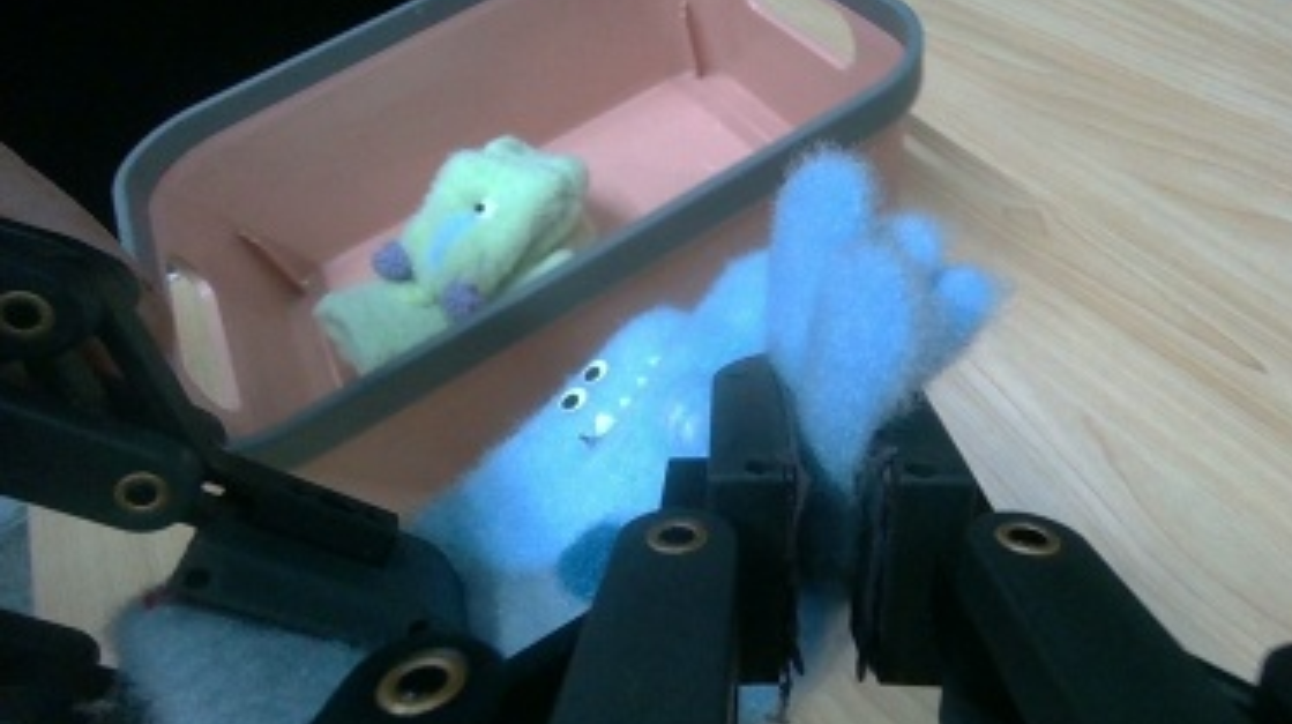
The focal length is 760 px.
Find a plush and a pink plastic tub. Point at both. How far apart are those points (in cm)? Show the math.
Plush: at (497, 223), depth ≈ 28.9 cm
Pink plastic tub: at (639, 67), depth ≈ 38.7 cm
Gap in the image plane ≈ 11.0 cm
Depth gap = 38.7 − 28.9 = 9.8 cm
Total distance = √(gap in the image plane² + depth gap²) = √(11.0² + 9.8²) = 14.7 cm
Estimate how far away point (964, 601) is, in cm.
6.8
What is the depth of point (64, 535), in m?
0.304
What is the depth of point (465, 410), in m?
0.234
